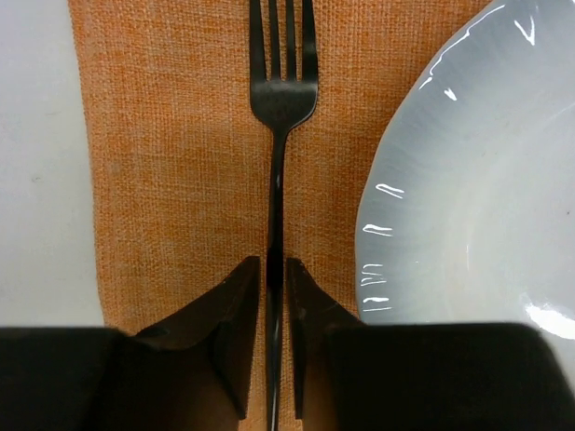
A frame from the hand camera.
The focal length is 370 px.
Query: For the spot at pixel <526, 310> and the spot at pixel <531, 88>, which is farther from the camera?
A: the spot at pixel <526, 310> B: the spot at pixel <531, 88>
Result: A
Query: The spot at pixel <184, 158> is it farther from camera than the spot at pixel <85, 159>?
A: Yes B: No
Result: B
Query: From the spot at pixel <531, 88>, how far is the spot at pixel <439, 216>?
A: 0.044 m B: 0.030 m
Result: A
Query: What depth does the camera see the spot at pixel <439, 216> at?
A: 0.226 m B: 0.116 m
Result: B
